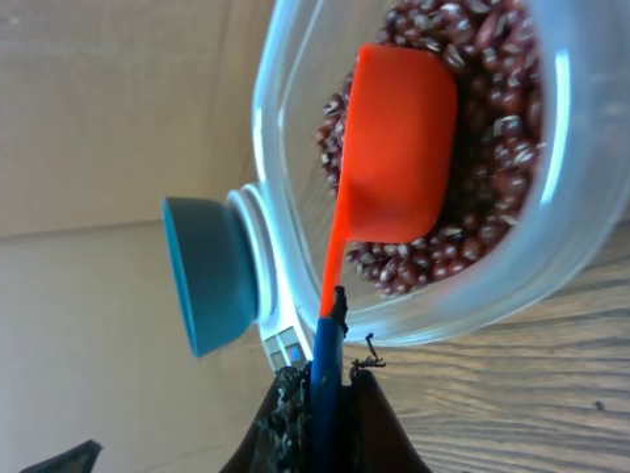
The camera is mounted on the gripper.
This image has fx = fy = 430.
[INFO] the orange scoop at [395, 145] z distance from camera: 4.6in
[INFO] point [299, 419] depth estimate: 2.7in
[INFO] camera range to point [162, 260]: 46.2in
